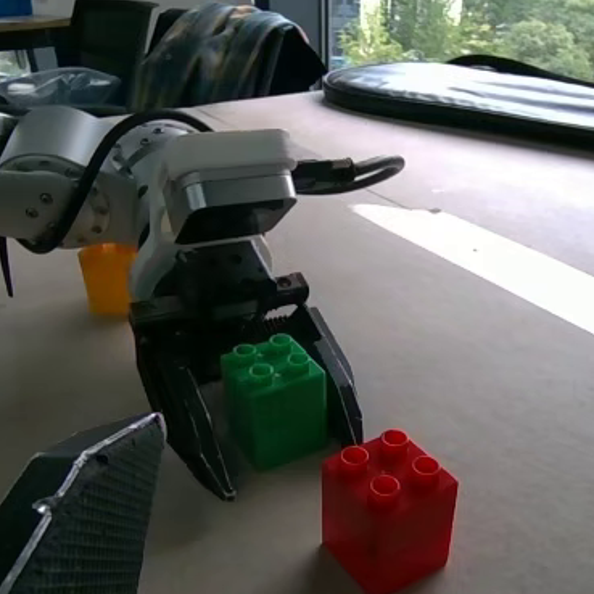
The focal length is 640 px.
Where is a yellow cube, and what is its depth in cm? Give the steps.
Pixel: (108, 277)
Opposite edges: (98, 317), (108, 243)
Apparent span = √((108 − 98)² + (317 − 243)²) = 75 px
Physical span ≈ 4.2 cm
Depth = focal length × physical span / apparent span = 640 × 4.2 / 75 = 35.8 cm
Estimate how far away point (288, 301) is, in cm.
27.7
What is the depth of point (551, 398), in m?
0.28
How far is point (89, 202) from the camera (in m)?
0.30
